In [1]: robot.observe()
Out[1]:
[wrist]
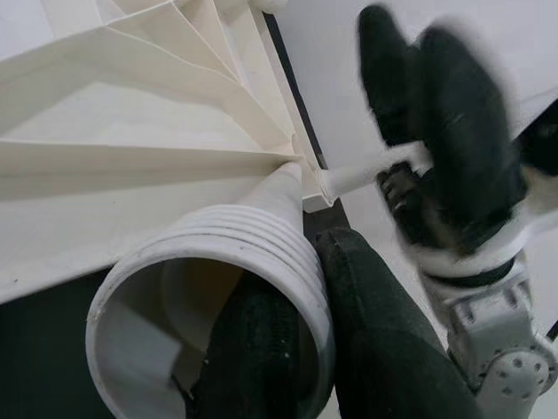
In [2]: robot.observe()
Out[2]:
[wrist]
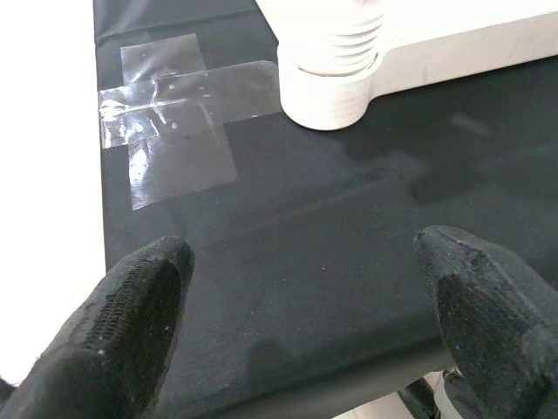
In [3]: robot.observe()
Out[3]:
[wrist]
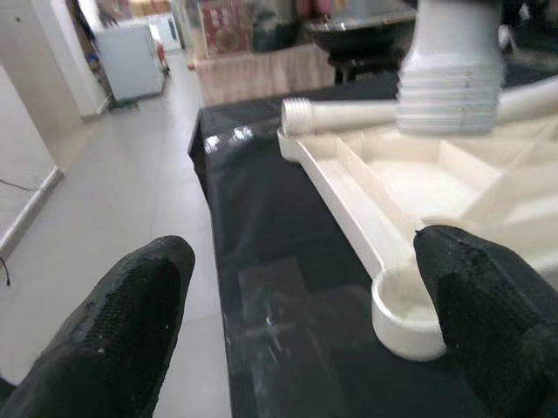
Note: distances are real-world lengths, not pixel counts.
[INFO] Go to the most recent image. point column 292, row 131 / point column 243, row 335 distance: 28.4 cm
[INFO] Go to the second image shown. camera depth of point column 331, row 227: 16.4 cm
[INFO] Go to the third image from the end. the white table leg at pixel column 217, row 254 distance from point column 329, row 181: 42.2 cm
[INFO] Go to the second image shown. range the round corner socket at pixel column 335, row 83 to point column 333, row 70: 0.6 cm
